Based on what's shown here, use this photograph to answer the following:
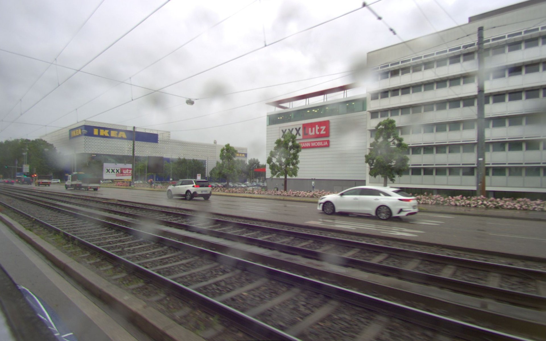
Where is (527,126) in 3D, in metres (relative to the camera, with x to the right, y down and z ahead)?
(34.89, -5.68, 38.19)

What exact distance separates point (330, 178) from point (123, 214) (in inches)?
2719

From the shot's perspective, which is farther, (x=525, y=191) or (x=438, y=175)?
(x=438, y=175)

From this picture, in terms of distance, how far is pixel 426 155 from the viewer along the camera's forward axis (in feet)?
152

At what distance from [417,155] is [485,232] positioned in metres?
42.2

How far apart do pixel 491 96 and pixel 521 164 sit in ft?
33.9

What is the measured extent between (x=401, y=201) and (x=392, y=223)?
99 cm

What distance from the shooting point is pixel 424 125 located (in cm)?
4685

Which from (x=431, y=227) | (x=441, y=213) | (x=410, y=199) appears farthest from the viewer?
(x=441, y=213)

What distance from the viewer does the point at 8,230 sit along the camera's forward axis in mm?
8047

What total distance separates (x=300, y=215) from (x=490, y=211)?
488 inches

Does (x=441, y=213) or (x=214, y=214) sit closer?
(x=214, y=214)

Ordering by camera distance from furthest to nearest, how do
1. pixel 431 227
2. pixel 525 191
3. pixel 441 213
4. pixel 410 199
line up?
1. pixel 525 191
2. pixel 441 213
3. pixel 410 199
4. pixel 431 227

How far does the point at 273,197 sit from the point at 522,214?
16.6 meters

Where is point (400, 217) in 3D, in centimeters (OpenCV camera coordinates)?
(549, 195, 1183)

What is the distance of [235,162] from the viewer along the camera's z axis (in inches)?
1609

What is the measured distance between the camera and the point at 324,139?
3118 inches

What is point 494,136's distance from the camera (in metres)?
40.6

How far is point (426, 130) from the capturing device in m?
46.7

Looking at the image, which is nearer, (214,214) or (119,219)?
(119,219)

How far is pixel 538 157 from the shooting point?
3741 cm

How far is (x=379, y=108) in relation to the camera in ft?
166

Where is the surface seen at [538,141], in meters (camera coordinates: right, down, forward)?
(35.65, -3.63, 37.52)
